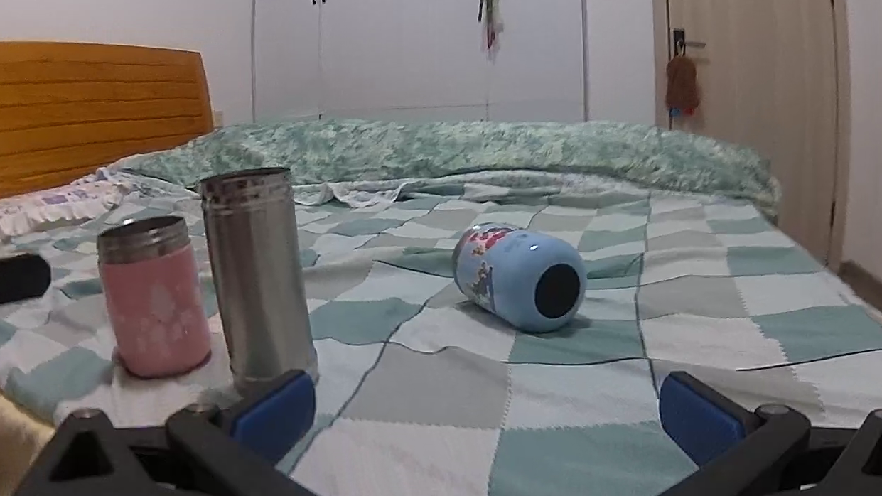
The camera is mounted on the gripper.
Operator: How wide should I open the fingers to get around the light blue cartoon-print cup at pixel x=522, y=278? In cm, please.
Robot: 7.8
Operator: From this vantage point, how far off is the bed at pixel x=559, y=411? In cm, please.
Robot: 29.5
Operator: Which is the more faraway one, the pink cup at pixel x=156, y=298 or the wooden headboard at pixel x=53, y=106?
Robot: wooden headboard
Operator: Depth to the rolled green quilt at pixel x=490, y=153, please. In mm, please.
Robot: 1159
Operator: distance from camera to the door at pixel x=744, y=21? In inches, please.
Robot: 77.8
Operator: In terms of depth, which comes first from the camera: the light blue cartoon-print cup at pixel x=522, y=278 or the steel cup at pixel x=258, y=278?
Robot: steel cup
